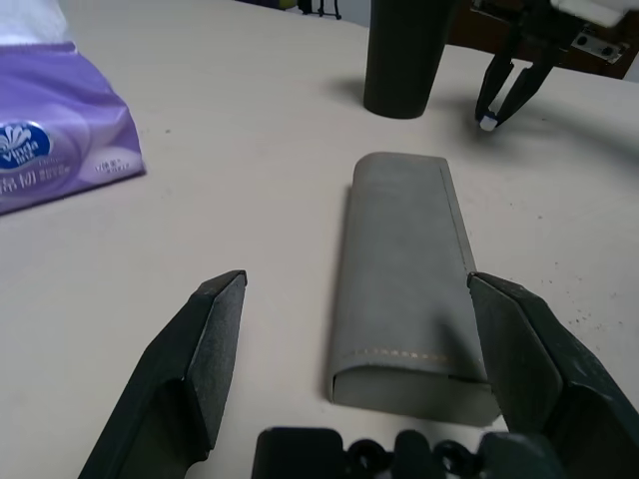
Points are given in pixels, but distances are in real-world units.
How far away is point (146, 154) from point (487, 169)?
0.814 ft

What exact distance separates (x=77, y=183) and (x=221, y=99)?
0.178 metres

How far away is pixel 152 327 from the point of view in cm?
15.8

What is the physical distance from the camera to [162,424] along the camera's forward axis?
72 millimetres

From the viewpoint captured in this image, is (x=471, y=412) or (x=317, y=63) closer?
(x=471, y=412)

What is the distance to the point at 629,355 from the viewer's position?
0.164 m

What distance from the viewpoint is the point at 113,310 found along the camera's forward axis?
16.3 cm

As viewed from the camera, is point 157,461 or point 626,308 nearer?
point 157,461

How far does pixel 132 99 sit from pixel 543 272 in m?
0.349

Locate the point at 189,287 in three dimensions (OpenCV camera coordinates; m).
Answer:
(-0.059, 0.021, 0.177)

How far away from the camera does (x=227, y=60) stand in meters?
0.458

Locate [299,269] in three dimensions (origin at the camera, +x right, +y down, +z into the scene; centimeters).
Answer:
(-1.0, 1.3, 19.2)

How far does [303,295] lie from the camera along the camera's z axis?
0.585ft

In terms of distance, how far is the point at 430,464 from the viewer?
0.053 meters

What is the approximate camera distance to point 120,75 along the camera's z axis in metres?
0.390

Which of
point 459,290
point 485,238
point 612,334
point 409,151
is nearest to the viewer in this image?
point 459,290

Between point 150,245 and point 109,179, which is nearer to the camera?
point 150,245

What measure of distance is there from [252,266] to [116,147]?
0.113m

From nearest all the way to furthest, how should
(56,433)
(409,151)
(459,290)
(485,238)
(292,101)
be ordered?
1. (56,433)
2. (459,290)
3. (485,238)
4. (409,151)
5. (292,101)

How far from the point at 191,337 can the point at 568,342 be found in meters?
0.079

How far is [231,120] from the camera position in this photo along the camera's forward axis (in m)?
0.325

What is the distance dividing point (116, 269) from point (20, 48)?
0.136 meters

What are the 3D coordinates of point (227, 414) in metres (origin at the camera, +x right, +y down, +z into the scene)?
(-0.031, 0.059, 0.133)
